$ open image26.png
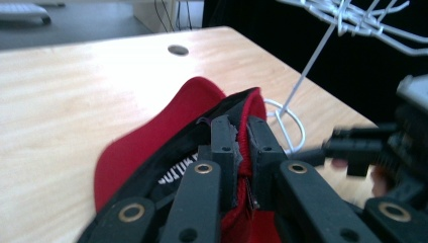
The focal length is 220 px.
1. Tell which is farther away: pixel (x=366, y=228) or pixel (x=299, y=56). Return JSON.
{"estimate": "pixel (x=299, y=56)"}
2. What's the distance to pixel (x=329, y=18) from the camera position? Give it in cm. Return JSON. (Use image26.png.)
{"estimate_cm": 23.7}
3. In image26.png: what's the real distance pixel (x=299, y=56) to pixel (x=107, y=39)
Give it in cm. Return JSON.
{"estimate_cm": 129.3}
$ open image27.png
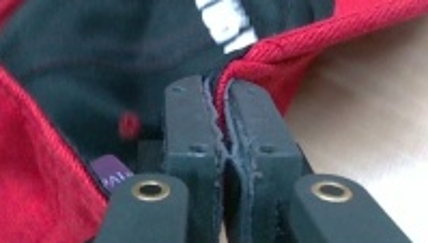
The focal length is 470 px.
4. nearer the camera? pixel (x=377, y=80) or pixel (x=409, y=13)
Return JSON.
{"estimate": "pixel (x=409, y=13)"}
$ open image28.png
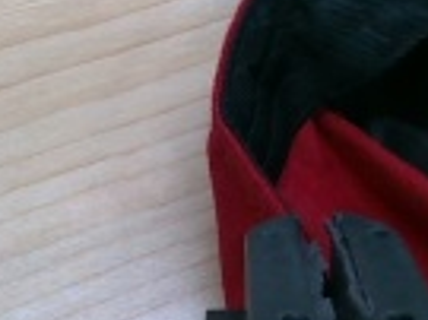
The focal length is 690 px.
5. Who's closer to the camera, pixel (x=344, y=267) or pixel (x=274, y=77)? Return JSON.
{"estimate": "pixel (x=344, y=267)"}
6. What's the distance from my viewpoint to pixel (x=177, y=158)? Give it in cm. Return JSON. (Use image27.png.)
{"estimate_cm": 7.9}
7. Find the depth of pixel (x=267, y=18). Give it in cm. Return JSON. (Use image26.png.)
{"estimate_cm": 111.2}
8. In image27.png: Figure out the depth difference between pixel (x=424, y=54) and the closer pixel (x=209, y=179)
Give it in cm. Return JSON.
{"estimate_cm": 10.0}
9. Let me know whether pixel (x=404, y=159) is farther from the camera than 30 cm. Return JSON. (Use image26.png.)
{"estimate": false}
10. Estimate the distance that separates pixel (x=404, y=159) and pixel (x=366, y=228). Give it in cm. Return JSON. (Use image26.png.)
{"estimate_cm": 18.0}
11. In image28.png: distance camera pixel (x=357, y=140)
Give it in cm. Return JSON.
{"estimate_cm": 13.4}
